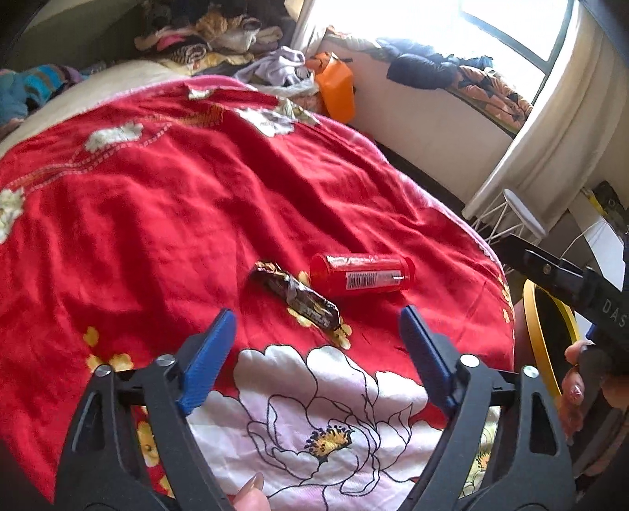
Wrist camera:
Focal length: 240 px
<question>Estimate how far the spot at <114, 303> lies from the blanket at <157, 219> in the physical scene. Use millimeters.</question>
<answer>75 mm</answer>
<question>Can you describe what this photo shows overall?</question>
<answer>The photo looks across a bed covered with a red floral spread, with a small red bottle-shaped container and a shiny dark wrapper lying on it. Clothes and fabric are piled up beyond the bed and along a bright window ledge with a pale curtain. Two gripper jaws reach in from the bottom, and parts of a person's hands can be seen at the edges.</answer>
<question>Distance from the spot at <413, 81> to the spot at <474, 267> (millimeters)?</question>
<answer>1333 mm</answer>
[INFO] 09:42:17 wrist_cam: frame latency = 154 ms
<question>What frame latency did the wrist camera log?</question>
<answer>The logged frame latency was 154 ms.</answer>
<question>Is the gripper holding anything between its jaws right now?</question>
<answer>No, the jaws are open and not holding anything.</answer>
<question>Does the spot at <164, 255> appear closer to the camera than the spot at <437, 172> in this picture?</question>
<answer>Yes</answer>
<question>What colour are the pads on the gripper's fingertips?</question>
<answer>The pads on the gripper's fingertips are blue.</answer>
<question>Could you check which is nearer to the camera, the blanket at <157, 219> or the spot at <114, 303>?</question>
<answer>The spot at <114, 303></answer>
